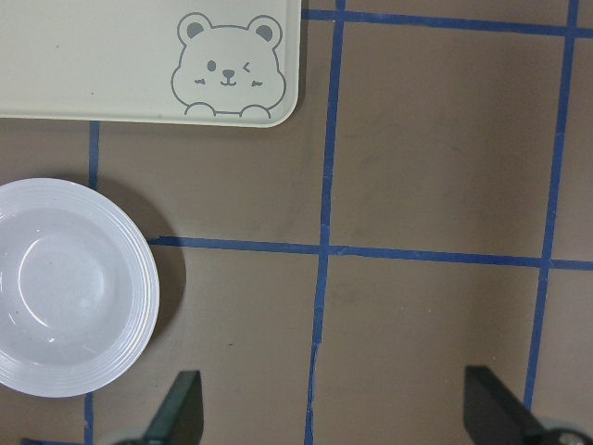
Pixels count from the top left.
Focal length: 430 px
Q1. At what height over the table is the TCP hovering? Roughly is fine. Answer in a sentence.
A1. The tips are 30 cm up.

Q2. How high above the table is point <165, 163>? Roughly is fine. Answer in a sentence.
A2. Its height is 0 cm.

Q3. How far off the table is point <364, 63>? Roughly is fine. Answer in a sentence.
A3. It's 0 cm up.

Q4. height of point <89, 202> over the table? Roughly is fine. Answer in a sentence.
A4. Its height is 3 cm.

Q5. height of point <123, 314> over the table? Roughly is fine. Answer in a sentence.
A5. Its height is 2 cm.

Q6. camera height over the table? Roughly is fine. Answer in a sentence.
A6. The camera is at 45 cm.

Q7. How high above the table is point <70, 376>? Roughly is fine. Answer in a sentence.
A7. It's 2 cm up.

